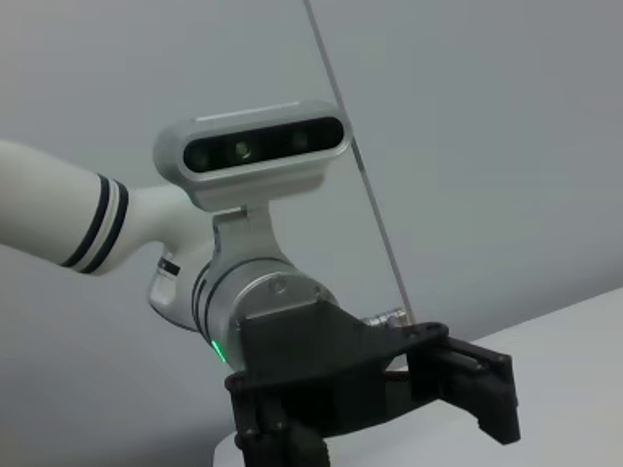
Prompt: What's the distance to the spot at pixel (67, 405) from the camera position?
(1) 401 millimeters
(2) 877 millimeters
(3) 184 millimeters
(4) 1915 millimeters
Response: (2) 877 millimeters

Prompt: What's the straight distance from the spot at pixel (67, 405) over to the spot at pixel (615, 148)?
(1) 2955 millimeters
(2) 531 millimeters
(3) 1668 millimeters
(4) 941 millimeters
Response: (2) 531 millimeters

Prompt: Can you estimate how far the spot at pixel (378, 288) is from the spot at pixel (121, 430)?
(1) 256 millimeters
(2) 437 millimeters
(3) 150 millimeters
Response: (1) 256 millimeters

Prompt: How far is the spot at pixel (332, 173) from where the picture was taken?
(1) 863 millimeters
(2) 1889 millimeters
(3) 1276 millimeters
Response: (1) 863 millimeters

